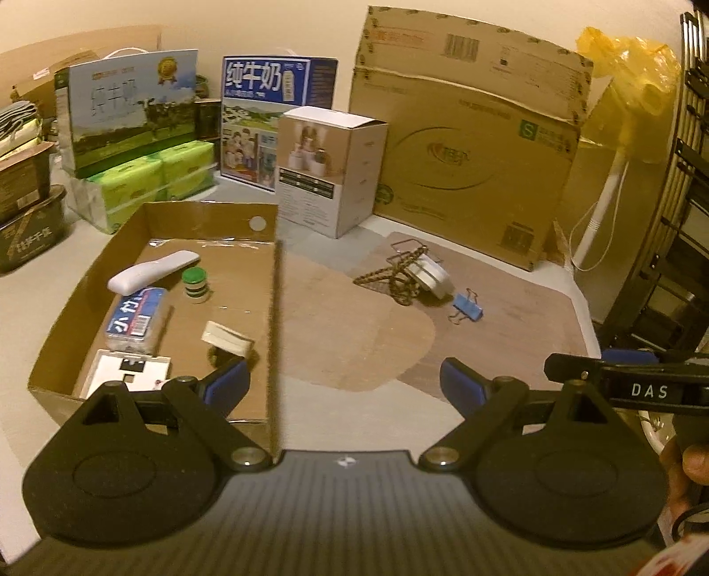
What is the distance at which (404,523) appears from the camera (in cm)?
4.2

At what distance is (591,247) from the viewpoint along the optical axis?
0.813 m

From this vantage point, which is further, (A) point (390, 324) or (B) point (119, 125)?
(B) point (119, 125)

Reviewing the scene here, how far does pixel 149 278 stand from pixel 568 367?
1.288ft

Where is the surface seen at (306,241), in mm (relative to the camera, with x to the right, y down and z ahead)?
(-59, -59, 497)

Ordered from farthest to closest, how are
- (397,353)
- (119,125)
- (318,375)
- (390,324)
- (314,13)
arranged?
(314,13)
(119,125)
(390,324)
(397,353)
(318,375)

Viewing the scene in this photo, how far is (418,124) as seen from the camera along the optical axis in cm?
48.6

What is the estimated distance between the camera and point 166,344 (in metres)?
0.299

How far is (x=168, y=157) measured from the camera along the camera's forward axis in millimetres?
497

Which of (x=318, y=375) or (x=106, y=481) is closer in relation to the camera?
(x=106, y=481)

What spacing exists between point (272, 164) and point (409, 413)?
1.669 feet

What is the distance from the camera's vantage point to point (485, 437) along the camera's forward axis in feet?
0.209

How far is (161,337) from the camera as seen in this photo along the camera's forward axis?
0.304 metres

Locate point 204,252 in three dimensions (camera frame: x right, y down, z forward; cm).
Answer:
(-19.8, -3.9, 43.3)

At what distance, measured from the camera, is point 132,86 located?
399 millimetres

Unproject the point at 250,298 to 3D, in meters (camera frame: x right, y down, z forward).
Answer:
(-0.111, 0.022, 0.376)

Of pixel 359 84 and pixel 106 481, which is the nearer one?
pixel 106 481

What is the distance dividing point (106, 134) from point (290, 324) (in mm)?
447

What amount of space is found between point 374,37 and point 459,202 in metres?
0.320

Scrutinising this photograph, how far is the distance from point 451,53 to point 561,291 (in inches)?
17.14

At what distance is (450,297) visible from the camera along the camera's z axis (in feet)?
1.428

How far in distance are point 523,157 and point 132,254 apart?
0.589 m

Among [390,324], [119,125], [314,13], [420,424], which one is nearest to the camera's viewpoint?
[420,424]
